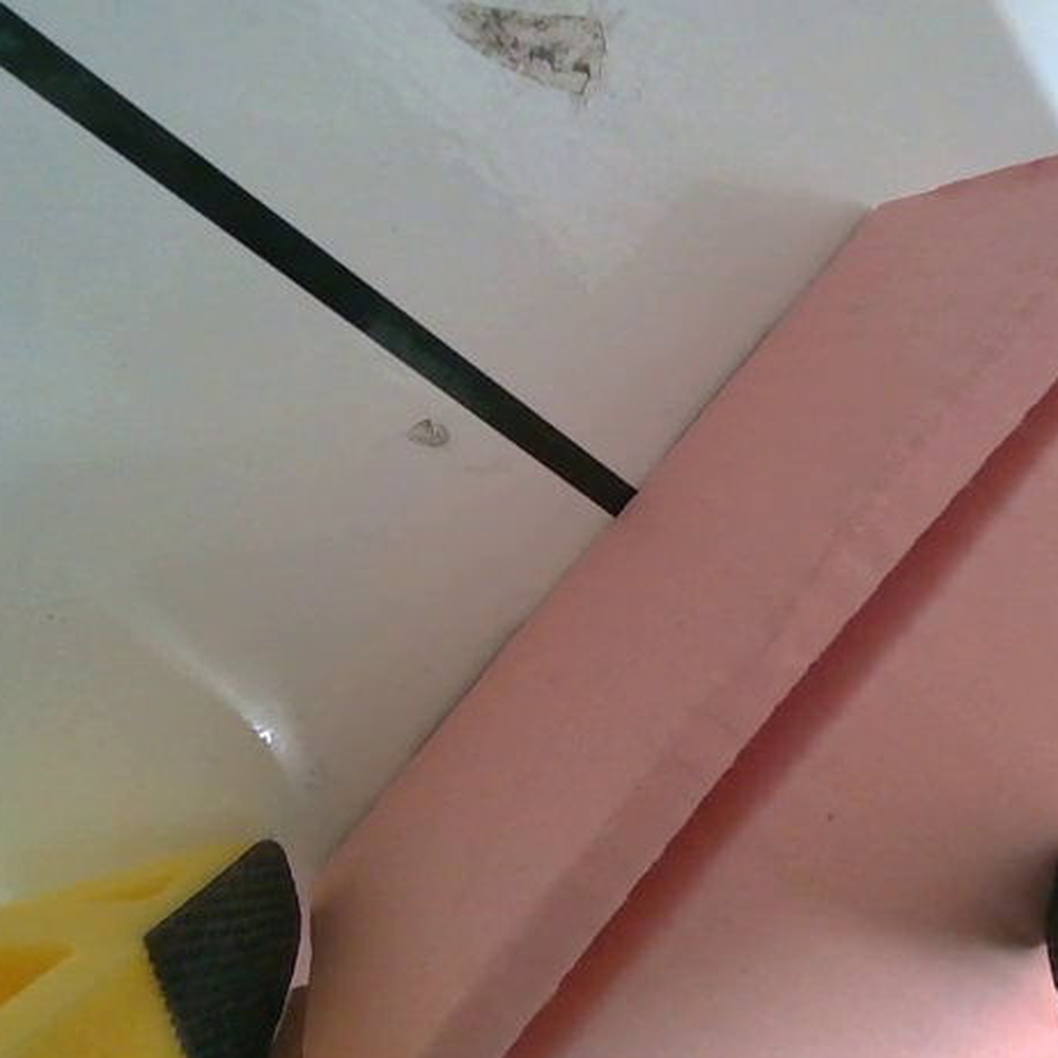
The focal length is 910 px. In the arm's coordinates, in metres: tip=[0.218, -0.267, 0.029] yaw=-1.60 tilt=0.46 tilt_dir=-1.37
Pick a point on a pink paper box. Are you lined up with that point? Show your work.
Pink paper box: pixel (1008, 551)
Spot straight below the gripper: (672, 886)
Error right in the image ≈ 0.024 m
Error up in the image ≈ 0.038 m
Image right, in the arm's axes = (cos(yaw), sin(yaw)) = (cos(-1.60), sin(-1.60)) = (-0.029, -1.000)
Image up, in the arm's axes = (-sin(yaw), cos(yaw)) = (1.000, -0.029)
Move = error right × image right + error up × image up = 0.024 × (-0.029, -1.000) + 0.038 × (1.000, -0.029) = (0.037, -0.025) m
Goal = tip + move = (0.218, -0.267) + (0.037, -0.025) = (0.255, -0.292) m
Length of the move = √(0.037² + (-0.025)²) = 0.045 m
Lined up (within 0.02 m)? 0.045 ≥ 0.02, so no
